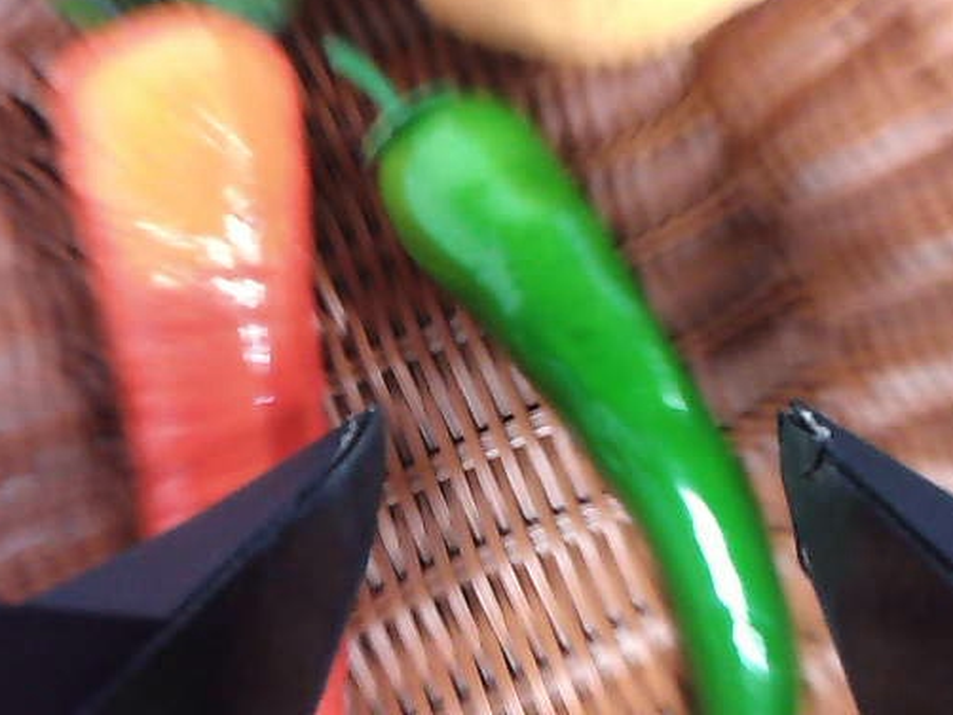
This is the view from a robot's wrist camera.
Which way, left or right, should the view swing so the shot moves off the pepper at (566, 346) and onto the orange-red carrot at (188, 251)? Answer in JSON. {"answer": "left"}
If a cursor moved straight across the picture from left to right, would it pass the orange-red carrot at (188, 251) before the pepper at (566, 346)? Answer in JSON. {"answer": "yes"}
